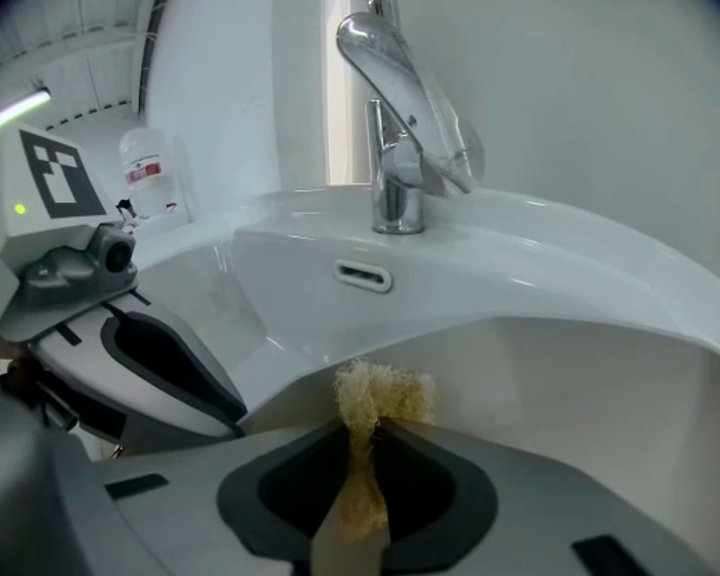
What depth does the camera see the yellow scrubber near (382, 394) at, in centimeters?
roughly 10.9 centimeters
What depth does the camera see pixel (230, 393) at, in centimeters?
roughly 10.0 centimeters
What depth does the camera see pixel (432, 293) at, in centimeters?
roughly 12.7 centimeters
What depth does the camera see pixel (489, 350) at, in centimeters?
roughly 10.3 centimeters
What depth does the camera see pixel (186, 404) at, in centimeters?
roughly 7.0 centimeters
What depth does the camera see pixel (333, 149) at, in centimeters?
roughly 39.6 centimeters
